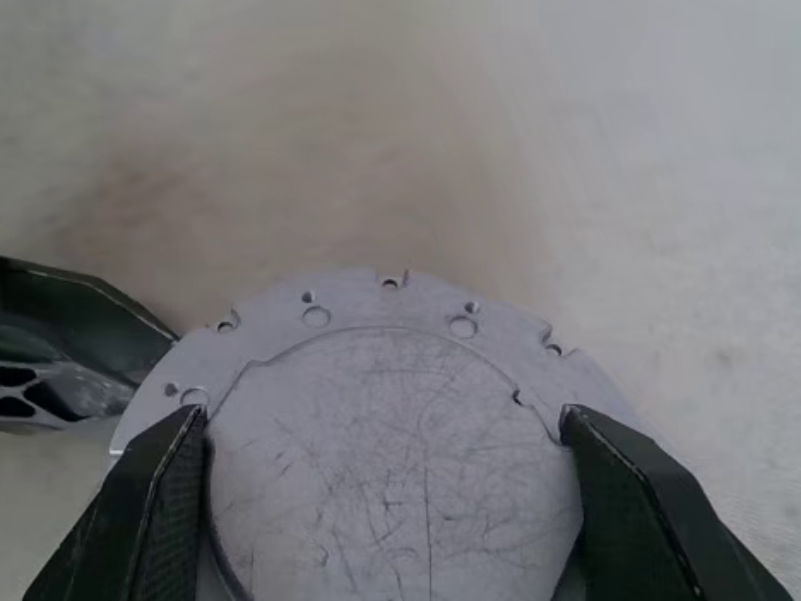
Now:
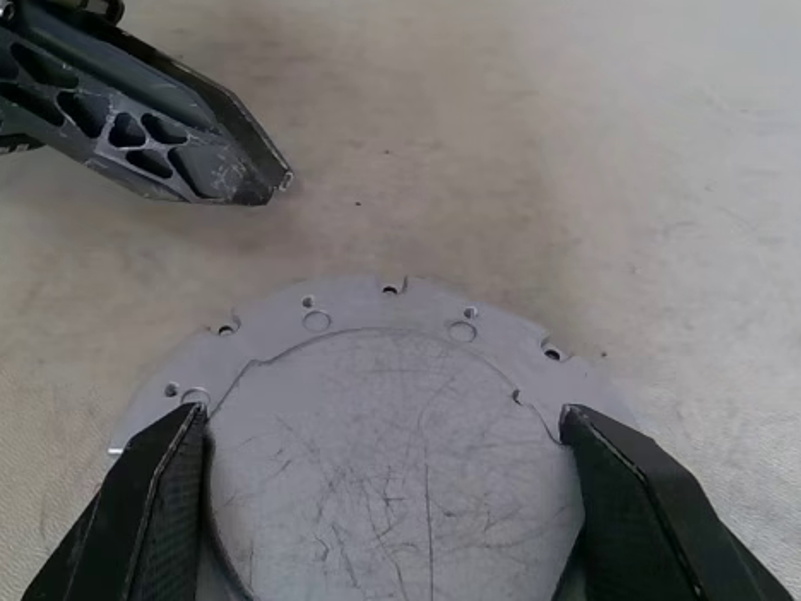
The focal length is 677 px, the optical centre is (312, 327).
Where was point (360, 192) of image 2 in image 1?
hidden
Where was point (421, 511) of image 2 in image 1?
moved
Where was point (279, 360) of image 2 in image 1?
moved
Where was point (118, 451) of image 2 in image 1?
on the gripper
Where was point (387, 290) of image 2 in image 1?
moved
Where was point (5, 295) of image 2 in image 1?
out of view
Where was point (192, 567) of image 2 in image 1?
on the gripper
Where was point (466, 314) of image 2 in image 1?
moved
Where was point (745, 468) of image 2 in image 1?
hidden
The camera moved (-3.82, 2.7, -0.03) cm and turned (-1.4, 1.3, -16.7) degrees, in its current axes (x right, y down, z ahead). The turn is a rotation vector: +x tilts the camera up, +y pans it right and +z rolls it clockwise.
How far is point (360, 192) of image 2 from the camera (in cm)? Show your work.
Match in image 1: hidden, so can't triangulate
Depth by eye ≈ 19.9 cm
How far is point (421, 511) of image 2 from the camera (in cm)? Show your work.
Match in image 1: it moved, so can't triangulate
Depth by eye ≈ 9.4 cm
